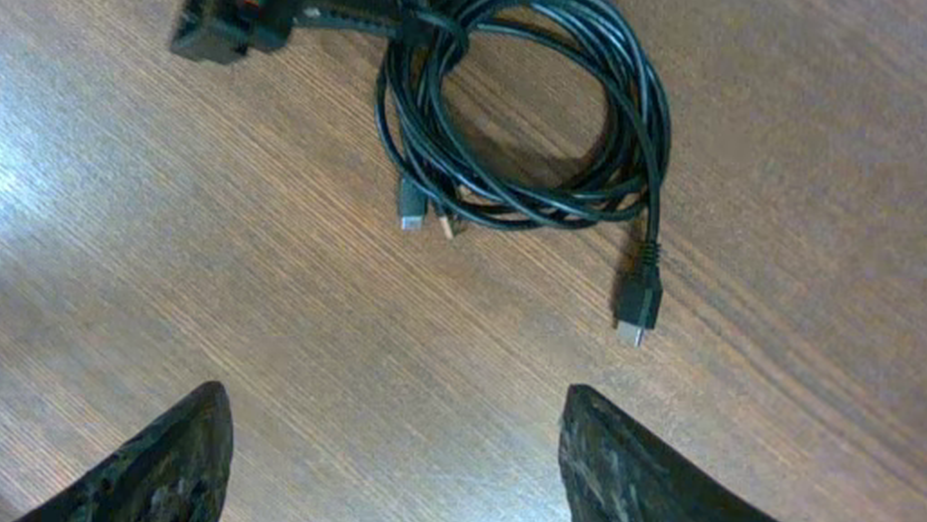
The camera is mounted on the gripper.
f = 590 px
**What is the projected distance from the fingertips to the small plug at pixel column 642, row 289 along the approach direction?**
roughly 7.1 inches

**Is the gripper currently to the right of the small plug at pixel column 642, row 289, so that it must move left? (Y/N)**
N

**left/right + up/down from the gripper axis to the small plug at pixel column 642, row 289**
right 4.9 inches / down 3.8 inches

